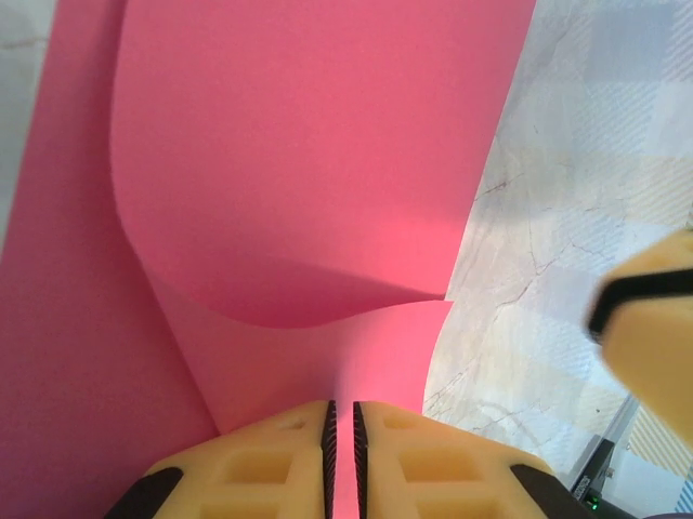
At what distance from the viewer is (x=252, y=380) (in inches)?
3.08

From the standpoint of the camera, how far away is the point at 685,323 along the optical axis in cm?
7.4

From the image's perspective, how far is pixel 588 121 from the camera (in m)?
0.169

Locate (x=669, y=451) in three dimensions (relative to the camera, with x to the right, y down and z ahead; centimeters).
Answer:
(46.6, 27.0, 59.6)

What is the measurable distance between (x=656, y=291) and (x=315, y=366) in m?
0.077

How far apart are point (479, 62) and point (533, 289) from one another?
0.332 ft

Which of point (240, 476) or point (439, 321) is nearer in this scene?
point (240, 476)

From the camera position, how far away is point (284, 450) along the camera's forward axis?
0.069m

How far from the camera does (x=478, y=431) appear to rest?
0.548ft

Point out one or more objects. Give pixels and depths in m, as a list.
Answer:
- paper [303, 162]: 0.074 m

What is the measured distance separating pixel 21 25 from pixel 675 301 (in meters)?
0.108

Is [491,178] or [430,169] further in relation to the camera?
[491,178]

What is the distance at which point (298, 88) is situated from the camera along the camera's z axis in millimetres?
68

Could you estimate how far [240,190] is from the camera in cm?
6.6

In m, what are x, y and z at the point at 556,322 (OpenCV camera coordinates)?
(0.105, 0.030, 0.206)

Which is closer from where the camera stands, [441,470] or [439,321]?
[441,470]

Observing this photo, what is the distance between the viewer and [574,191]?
6.99 inches

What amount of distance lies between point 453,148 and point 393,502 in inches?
3.15
